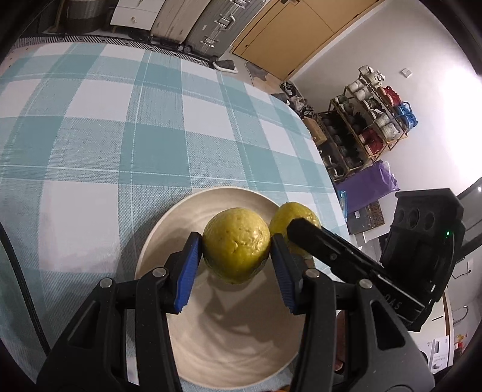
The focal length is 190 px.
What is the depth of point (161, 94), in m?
0.213
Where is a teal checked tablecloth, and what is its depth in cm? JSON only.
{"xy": [120, 121], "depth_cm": 16.2}
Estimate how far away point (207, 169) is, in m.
0.206
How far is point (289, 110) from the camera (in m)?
0.446
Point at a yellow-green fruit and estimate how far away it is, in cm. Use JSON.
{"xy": [236, 245], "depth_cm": 10.4}
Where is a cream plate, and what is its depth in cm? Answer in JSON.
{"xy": [168, 229], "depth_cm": 13.4}
